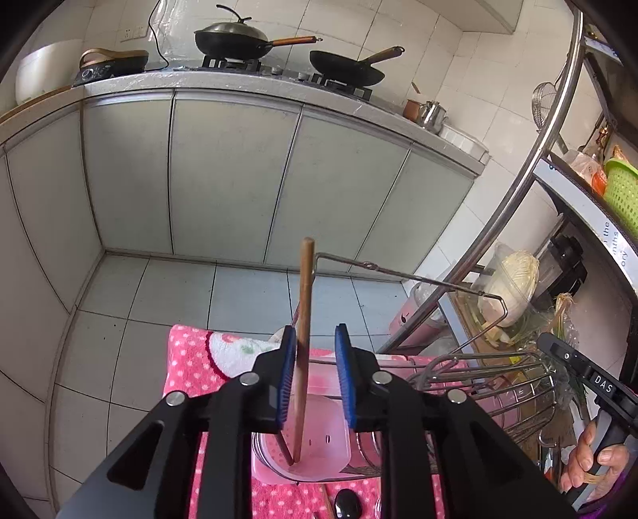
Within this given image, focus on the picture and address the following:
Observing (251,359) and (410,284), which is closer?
(251,359)

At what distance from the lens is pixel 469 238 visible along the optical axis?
2.963 feet

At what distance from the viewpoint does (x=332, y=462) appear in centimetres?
12.2

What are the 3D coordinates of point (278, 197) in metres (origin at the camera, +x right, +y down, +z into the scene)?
(-0.131, -0.255, 0.818)

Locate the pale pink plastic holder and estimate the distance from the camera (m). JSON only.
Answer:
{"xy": [319, 446], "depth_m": 0.131}

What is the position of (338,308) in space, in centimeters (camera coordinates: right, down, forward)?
(9.7, 16.5, 108.8)

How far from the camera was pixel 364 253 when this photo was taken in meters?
1.090

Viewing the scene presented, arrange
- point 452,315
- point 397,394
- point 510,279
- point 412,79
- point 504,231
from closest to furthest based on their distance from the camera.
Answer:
point 397,394
point 510,279
point 452,315
point 504,231
point 412,79

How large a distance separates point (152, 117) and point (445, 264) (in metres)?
1.286

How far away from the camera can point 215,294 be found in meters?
0.929

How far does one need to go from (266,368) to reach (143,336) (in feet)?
2.854

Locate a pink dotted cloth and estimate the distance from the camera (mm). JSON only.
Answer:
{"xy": [191, 359], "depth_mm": 272}

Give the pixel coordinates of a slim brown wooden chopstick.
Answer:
[304,319]

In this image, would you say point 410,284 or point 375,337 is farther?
point 410,284

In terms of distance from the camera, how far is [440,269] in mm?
1066

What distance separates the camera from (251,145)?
0.665 metres

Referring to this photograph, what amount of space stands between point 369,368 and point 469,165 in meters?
1.039

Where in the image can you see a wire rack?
(490, 375)

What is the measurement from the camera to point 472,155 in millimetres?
782

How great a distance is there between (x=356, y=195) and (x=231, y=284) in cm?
61.3

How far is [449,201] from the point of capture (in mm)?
929
